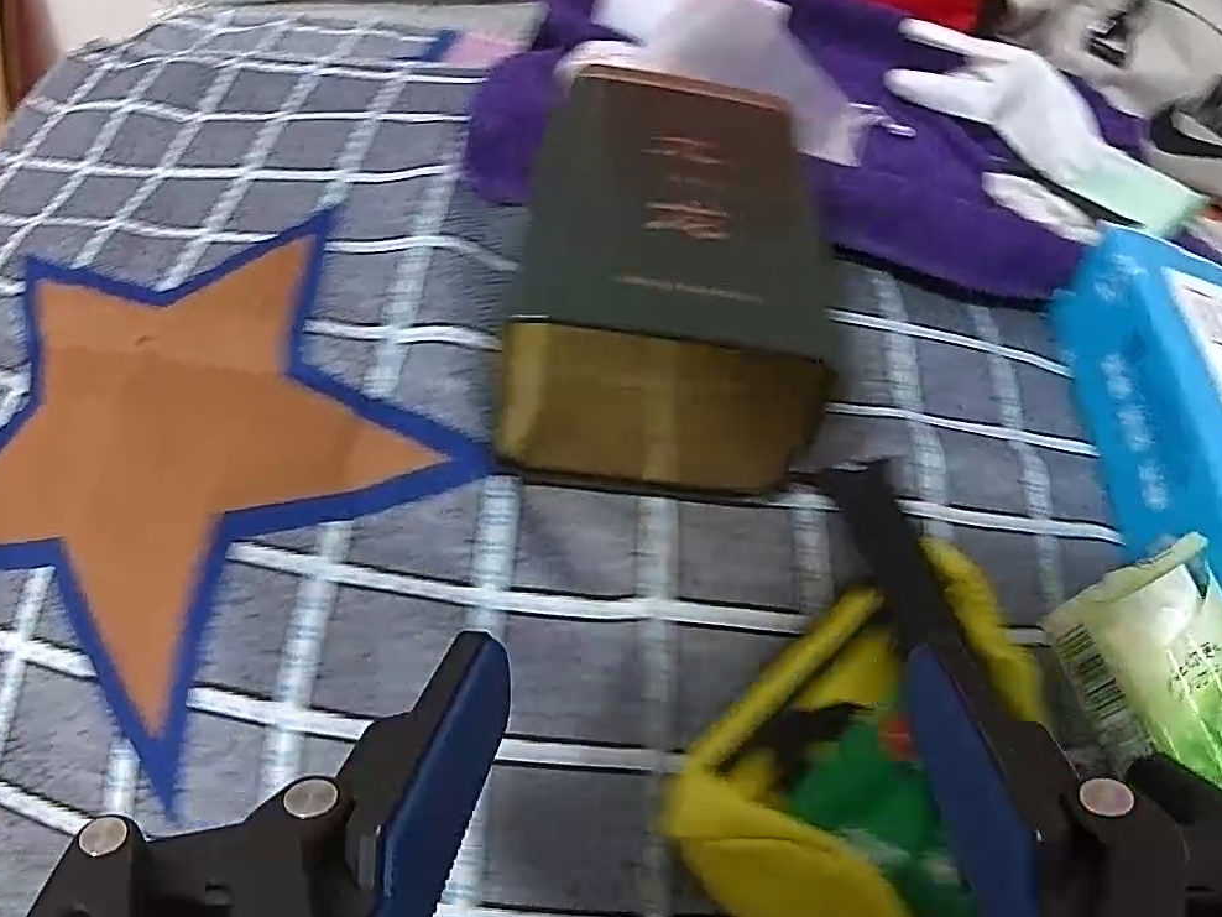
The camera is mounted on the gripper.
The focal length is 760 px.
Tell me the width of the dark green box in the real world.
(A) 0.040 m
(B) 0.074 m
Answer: B
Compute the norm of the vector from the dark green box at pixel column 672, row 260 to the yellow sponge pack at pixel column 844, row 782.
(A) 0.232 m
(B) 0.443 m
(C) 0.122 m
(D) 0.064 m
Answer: C
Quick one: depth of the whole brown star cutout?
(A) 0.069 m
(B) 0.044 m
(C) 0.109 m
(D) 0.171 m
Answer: D
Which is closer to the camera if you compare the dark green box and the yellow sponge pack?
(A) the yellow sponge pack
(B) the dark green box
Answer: A
